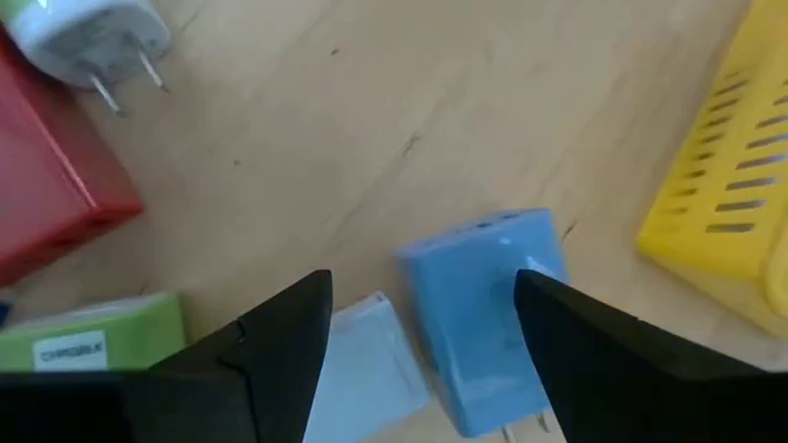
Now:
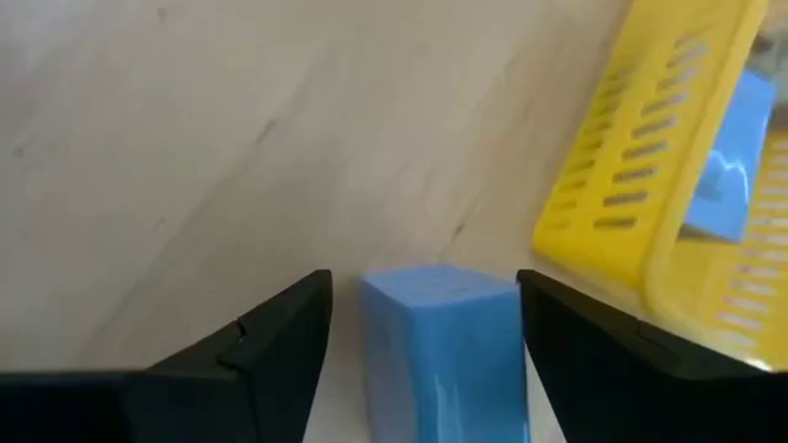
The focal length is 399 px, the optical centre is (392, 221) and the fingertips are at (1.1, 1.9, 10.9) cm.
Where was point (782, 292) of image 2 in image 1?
out of view
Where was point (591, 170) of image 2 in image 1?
[701, 179]
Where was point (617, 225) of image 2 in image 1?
[732, 229]
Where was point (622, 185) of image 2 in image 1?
[736, 193]
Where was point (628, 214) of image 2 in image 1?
[744, 220]
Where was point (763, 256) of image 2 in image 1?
out of view
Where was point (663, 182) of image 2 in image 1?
[782, 191]
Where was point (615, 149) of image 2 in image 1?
[727, 159]
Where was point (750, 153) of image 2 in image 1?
out of view
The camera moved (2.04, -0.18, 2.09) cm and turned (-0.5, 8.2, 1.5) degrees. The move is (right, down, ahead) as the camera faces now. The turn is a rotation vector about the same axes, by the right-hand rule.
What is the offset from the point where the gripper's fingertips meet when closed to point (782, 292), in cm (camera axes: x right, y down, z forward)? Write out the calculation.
Match in image 1: out of view, so can't triangulate
Depth by eye ≈ 13.7 cm
Right of the camera ≈ 13.6 cm
Down from the camera ≈ 2.5 cm
From the fingertips = (right, down, depth) - fingertips = (13.6, 2.5, 13.7) - (1.1, 1.9, 10.9) = (12.5, 0.6, 2.8) cm
If I closed now, would that point be between the fingertips? no
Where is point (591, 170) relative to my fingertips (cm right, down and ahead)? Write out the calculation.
Match in image 1: (701, 179)
Lens distortion: small, but the point shifts too little to triangulate reliably
Depth by eye ≈ 12.1 cm
Right of the camera = (x - centre x) · depth / focal length = (591 - 392) · 12.1 / 399 = 6.0 cm
Down from the camera = (y - centre y) · depth / focal length = (170 - 221) · 12.1 / 399 = -1.5 cm
From the fingertips = (right, down, depth) - fingertips = (6.0, -1.5, 12.1) - (1.1, 1.9, 10.9) = (4.9, -3.4, 1.2) cm
If I closed now, would that point be between the fingertips? no
